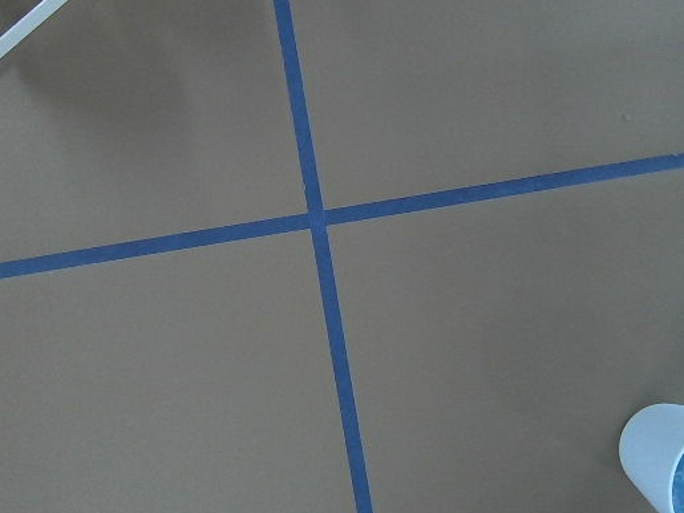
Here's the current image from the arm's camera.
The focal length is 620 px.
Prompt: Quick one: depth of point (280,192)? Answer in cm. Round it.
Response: 39 cm

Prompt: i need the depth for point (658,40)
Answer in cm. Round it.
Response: 39 cm

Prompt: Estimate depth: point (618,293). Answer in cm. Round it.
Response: 38 cm

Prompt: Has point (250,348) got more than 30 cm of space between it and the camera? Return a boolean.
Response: true

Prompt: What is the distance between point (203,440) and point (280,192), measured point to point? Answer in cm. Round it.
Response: 16 cm

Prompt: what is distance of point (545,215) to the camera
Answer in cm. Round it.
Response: 38 cm

